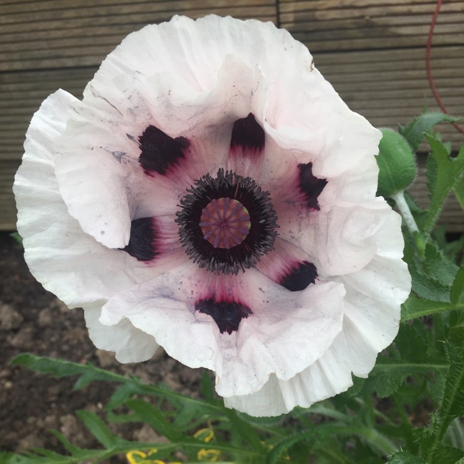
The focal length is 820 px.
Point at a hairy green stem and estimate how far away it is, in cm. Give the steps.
Pixel: (405, 212)
Endpoints: (396, 193), (414, 231)
Size in pixels = sqrt((414 - 396)**2 + (231 - 193)**2) = 42 px
Real size ~ 1.8 cm
Depth = focal length * real size / size in pixels = 820 * 1.8 / 42 = 35.1 cm
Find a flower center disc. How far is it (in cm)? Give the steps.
Pixel: (224, 223)
Endpoints: (219, 198), (229, 248)
Size in pixels = sqrt((229 - 219)**2 + (248 - 198)**2) = 51 px
Real size ~ 2.0 cm
Depth = focal length * real size / size in pixels = 820 * 2.0 / 51 = 32.2 cm
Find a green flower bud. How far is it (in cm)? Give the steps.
Pixel: (395, 164)
Endpoints: (394, 130), (394, 194)
Size in pixels = 194 - 130 = 64 px
Real size ~ 2.6 cm
Depth = focal length * real size / size in pixels = 820 * 2.6 / 64 = 33.3 cm
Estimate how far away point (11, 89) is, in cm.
53.8
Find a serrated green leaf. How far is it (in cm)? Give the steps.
Pixel: (64, 369)
Endpoints: (13, 359), (122, 377)
Size in pixels = sqrt((122 - 13)**2 + (377 - 359)**2) = 110 px
Real size ~ 5.5 cm
Depth = focal length * real size / size in pixels = 820 * 5.5 / 110 = 41.0 cm
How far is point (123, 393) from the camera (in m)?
0.41
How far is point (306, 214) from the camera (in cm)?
30.2
